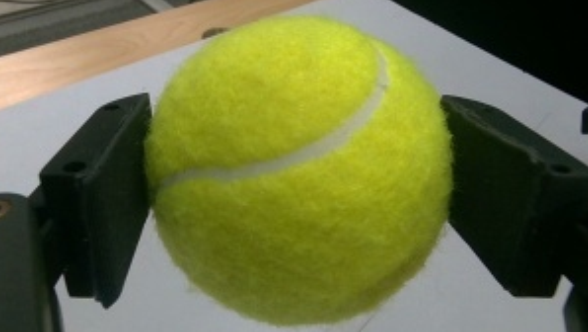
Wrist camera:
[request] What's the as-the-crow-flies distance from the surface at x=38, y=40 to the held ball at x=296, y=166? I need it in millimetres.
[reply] 1777 millimetres
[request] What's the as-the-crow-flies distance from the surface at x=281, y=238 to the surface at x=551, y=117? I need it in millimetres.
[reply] 488 millimetres
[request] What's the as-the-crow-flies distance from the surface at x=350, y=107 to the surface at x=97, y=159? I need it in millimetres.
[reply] 48 millimetres
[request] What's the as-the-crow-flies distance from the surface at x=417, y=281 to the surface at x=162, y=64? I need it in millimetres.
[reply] 293 millimetres
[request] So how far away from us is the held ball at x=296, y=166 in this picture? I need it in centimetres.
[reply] 7.8 centimetres
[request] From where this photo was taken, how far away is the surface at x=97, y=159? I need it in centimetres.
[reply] 7.8 centimetres
